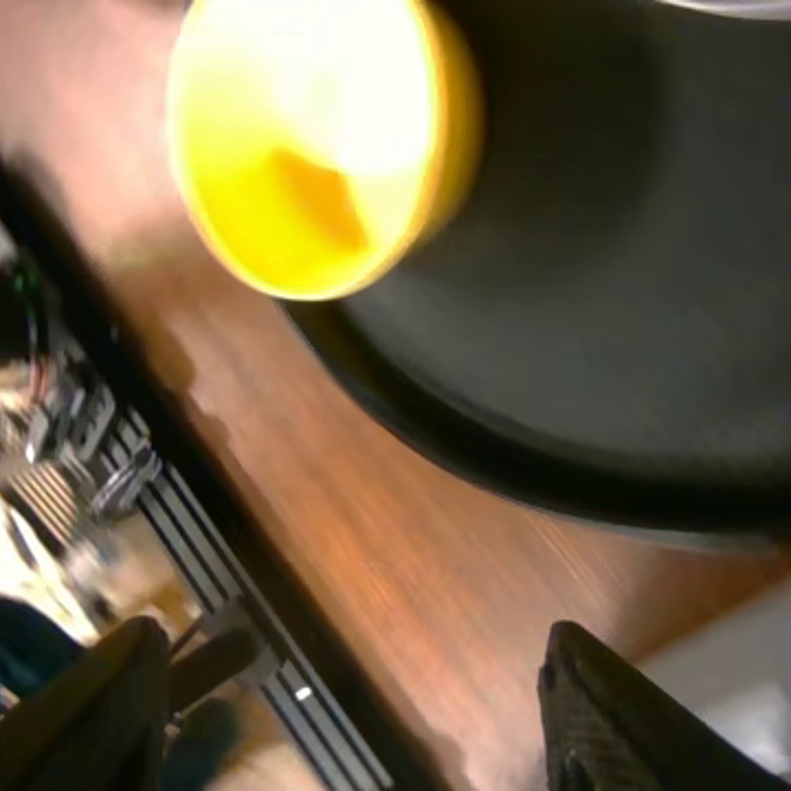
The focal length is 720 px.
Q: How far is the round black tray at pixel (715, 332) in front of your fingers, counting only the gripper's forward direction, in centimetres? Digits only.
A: 14.1
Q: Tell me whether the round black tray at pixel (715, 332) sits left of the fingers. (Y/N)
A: N
